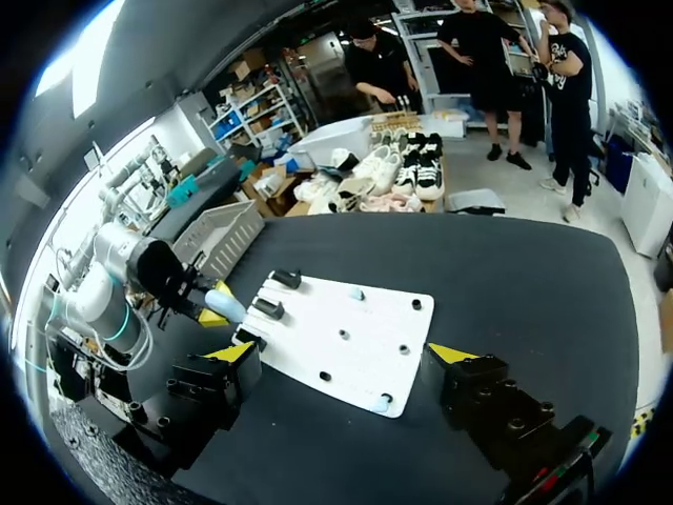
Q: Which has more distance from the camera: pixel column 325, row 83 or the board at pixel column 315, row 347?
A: pixel column 325, row 83
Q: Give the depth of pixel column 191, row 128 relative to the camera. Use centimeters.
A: 321.8 cm
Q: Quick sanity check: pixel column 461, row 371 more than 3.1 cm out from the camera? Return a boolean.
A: true
